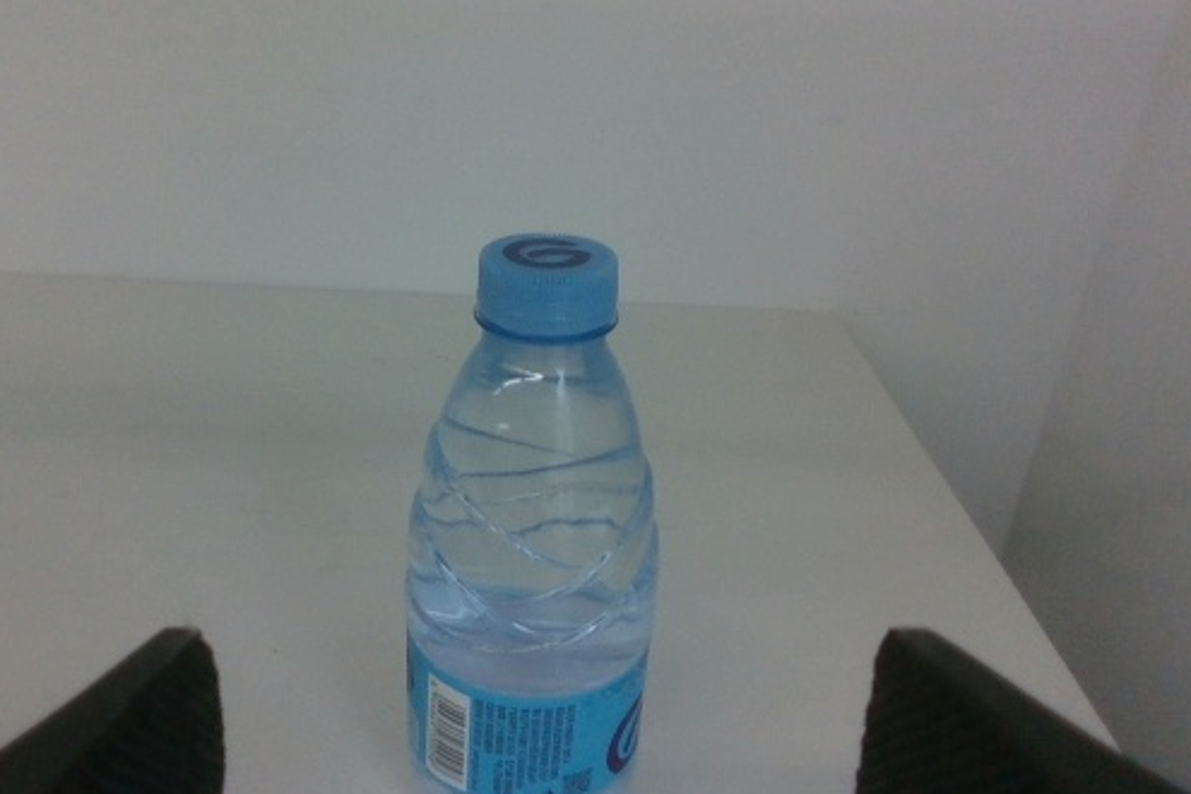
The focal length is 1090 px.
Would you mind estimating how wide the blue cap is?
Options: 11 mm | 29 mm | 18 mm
29 mm
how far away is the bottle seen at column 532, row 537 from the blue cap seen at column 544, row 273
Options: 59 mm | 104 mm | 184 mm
59 mm
